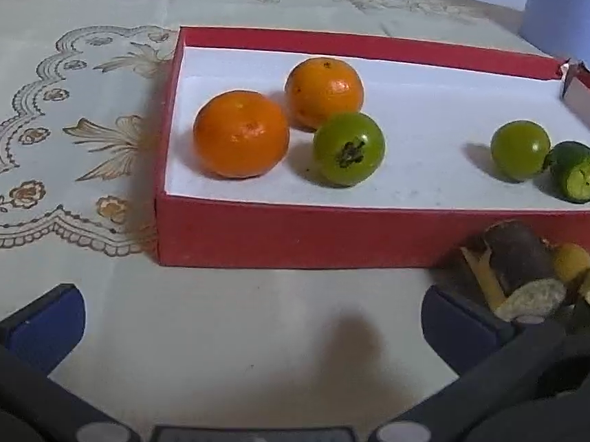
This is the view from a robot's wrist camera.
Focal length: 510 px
Looking at the red-walled tray near <439, 99>, would the green tomato near <346, 146> have to come closer to the camera or go farther from it to end up there?
farther
Is the green tomato near <346, 146> narrow enough for fingers limited to a 58 mm opening?
yes
Would a person carrying the red-walled tray near <439, 99> over to the green tomato near <346, 146> have to move it toward the right or the left side of the photo?
left
